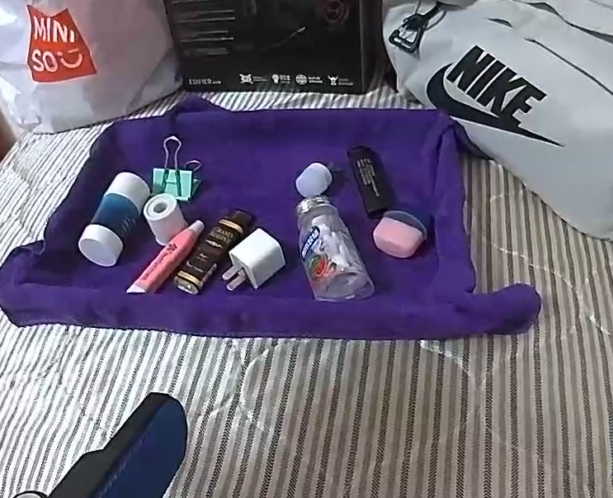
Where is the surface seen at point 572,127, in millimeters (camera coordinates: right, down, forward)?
(184, -87, 313)

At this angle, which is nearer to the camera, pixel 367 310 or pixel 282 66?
pixel 367 310

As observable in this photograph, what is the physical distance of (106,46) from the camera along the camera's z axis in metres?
0.465

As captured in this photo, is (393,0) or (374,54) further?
(374,54)

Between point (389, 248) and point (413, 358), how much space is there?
85 mm

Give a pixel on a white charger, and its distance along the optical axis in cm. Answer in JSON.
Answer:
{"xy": [255, 257], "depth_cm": 35.0}

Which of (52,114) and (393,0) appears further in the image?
(52,114)

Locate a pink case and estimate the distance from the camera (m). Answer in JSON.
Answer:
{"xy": [401, 231], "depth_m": 0.356}

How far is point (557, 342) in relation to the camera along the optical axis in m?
0.303

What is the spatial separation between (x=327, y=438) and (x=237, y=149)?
28.1 centimetres

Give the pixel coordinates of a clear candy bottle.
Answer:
(331,249)

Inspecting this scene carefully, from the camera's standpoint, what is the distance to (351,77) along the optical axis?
50.8 cm

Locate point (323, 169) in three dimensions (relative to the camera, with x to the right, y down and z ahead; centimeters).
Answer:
(1.3, -6.4, 40.7)

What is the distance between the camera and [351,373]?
1.034ft

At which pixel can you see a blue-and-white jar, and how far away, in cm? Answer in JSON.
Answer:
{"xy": [112, 220], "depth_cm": 39.0}

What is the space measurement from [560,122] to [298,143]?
0.230 metres

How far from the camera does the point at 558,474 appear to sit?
24.9 centimetres

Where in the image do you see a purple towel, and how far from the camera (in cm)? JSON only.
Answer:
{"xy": [261, 309], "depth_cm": 31.5}

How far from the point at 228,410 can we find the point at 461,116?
0.298 meters

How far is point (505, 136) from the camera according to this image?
1.223 ft

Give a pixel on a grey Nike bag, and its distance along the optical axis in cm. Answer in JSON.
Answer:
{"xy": [599, 80], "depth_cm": 28.7}

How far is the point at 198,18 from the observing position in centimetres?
48.7

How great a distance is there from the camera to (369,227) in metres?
0.388
